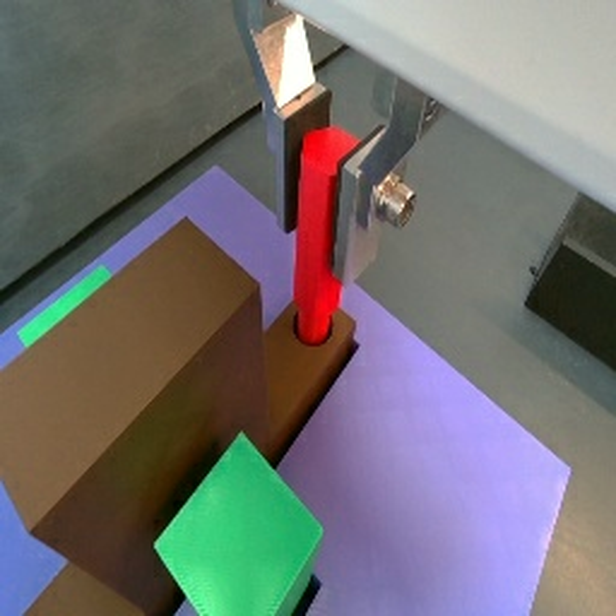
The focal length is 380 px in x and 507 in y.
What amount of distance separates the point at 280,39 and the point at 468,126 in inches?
12.80

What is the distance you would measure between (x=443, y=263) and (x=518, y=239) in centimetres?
7.3

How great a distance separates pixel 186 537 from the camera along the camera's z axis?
8.7 centimetres

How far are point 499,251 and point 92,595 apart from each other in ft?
1.01

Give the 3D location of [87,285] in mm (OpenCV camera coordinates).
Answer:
(-71, -6, 125)

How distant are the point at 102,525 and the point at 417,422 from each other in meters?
0.13

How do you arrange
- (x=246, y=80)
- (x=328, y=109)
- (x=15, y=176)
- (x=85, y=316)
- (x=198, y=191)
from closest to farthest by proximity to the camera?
(x=85, y=316) → (x=328, y=109) → (x=198, y=191) → (x=15, y=176) → (x=246, y=80)

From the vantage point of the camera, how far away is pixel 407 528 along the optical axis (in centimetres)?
14.7

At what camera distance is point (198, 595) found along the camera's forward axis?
82 millimetres

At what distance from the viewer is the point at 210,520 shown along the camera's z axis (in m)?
0.09

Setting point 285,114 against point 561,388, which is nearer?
point 285,114

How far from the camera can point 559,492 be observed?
0.512ft

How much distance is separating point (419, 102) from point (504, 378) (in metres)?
0.20

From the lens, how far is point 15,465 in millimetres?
70

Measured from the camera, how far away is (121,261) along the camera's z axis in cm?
20.5

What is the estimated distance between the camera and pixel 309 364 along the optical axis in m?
0.17

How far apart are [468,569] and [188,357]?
124 millimetres

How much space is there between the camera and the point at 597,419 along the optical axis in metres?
0.23

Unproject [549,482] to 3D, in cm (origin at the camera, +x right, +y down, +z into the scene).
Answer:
(10.5, 5.4, 15.8)

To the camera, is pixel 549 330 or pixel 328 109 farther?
pixel 549 330

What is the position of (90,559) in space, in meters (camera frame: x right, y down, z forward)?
(-0.045, 0.040, 0.079)

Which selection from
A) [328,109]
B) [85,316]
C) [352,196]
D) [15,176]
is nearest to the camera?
[85,316]

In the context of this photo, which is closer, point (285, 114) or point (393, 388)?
point (285, 114)
